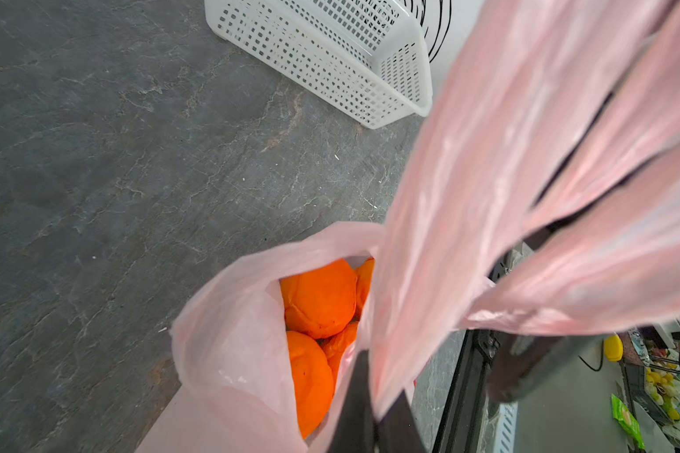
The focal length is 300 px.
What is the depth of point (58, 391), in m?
0.188
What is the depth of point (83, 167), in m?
0.242
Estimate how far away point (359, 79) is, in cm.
40.5
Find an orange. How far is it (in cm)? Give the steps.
Pixel: (310, 369)
Edges: (294, 385), (333, 380)
Size in the image = sqrt((333 - 294)^2 + (385 - 380)^2) = 39 px
Actual size: about 3.1 cm
Distance = focal length * actual size / size in the image = 300 * 3.1 / 39 = 23.8 cm
